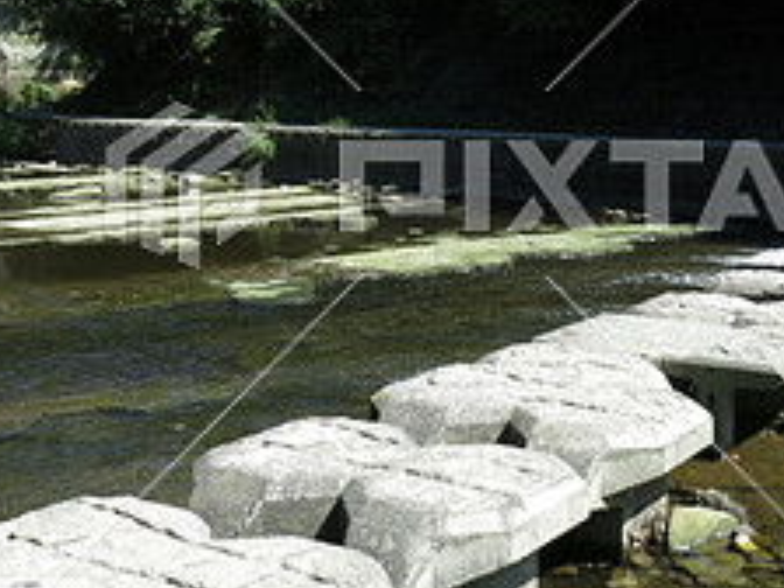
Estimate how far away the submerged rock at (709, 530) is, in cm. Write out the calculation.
Edge pixels: (667, 522), (745, 526)
Physical size ≈ 20.5 cm
Size in pixels = √((745 − 667)² + (526 − 522)²) = 78 px
Focal length ≈ 1120 px
Depth = focal length × physical size / size in pixels = 1120 × 20.5 / 78 = 294.4 cm
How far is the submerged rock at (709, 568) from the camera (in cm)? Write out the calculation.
Edge pixels: (675, 564), (744, 562)
Physical size ≈ 17.4 cm
Size in pixels = √((744 − 675)² + (564 − 562)²) = 69 px
Depth = focal length × physical size / size in pixels = 1120 × 17.4 / 69 = 282.4 cm
